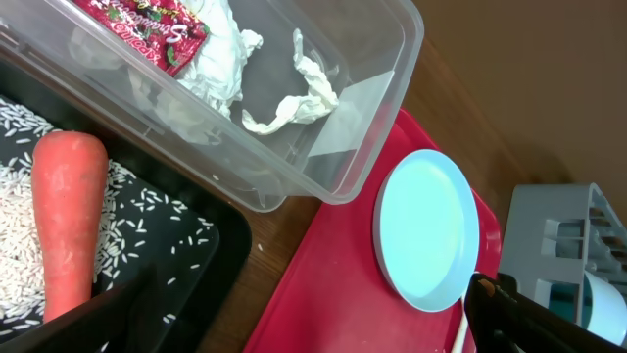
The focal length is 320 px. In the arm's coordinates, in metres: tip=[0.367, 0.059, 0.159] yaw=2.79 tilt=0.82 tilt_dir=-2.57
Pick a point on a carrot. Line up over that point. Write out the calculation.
Carrot: pixel (67, 226)
Where the gripper would land: (187, 253)
Offset right in the image ≈ -0.072 m
Offset up in the image ≈ 0.018 m
Image right, in the arm's axes = (cos(yaw), sin(yaw)) = (cos(2.79), sin(2.79)) = (-0.939, 0.344)
Image up, in the arm's axes = (-sin(yaw), cos(yaw)) = (-0.344, -0.939)
Move = offset right * image right + offset up * image up = -0.072 * (-0.939, 0.344) + 0.018 * (-0.344, -0.939) = (0.061, -0.042) m
Target = tip + move = (0.367, 0.059) + (0.061, -0.042) = (0.428, 0.017) m
Distance to move = sqrt(0.061^2 + (-0.042)^2) = 0.074 m
Lined up before the move (within 0.02 m)? 0.074 >= 0.02, so no
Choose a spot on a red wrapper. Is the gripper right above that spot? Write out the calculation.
Red wrapper: pixel (147, 28)
Where the gripper would land: (187, 253)
Offset right in the image ≈ -0.043 m
Offset up in the image ≈ 0.155 m
Image right, in the arm's axes = (cos(yaw), sin(yaw)) = (cos(2.79), sin(2.79)) = (-0.939, 0.344)
Image up, in the arm's axes = (-sin(yaw), cos(yaw)) = (-0.344, -0.939)
Move = offset right * image right + offset up * image up = -0.043 * (-0.939, 0.344) + 0.155 * (-0.344, -0.939) = (-0.013, -0.160) m
Target = tip + move = (0.367, 0.059) + (-0.013, -0.160) = (0.354, -0.101) m
Distance to move = sqrt((-0.013)^2 + (-0.160)^2) = 0.161 m
Lined up (within 0.02 m)? 0.161 >= 0.02, so no
